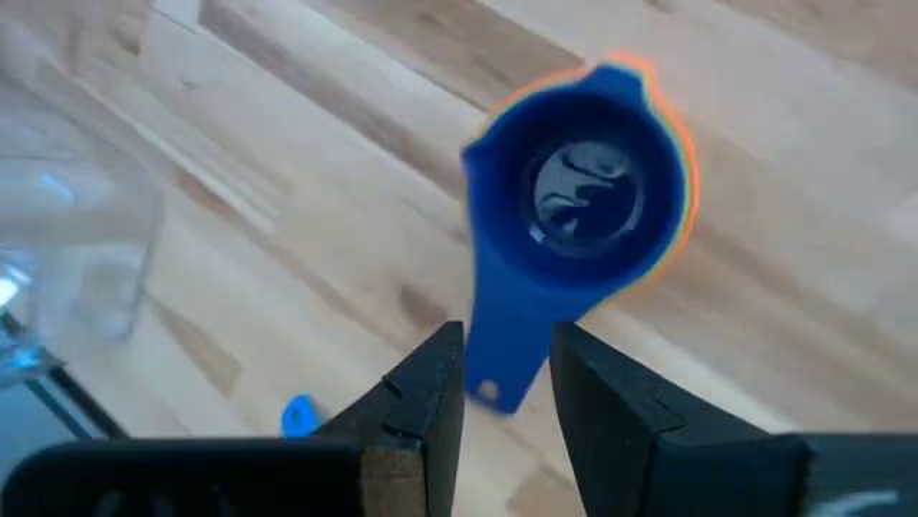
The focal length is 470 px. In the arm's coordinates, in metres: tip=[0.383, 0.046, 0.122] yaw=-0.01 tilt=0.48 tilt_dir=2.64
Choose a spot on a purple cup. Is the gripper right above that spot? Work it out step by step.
Purple cup: at (583, 216)
Going straight down, the gripper lands at: (577, 287)
Error right in the picture ≈ -0.006 m
Error up in the picture ≈ 0.025 m
Picture right, in the arm's axes = (cos(yaw), sin(yaw)) = (cos(-0.01), sin(-0.01)) = (1.000, -0.010)
Picture up, in the arm's axes = (-sin(yaw), cos(yaw)) = (0.010, 1.000)
Move = error right × picture right + error up × picture up = -0.006 × (1.000, -0.010) + 0.025 × (0.010, 1.000) = (-0.006, 0.025) m
Target = tip + move = (0.383, 0.046) + (-0.006, 0.025) = (0.377, 0.071) m
Distance to move = √((-0.006)² + 0.025²) = 0.026 m
Lined up (within 0.02 m)? 0.026 ≥ 0.02, so no
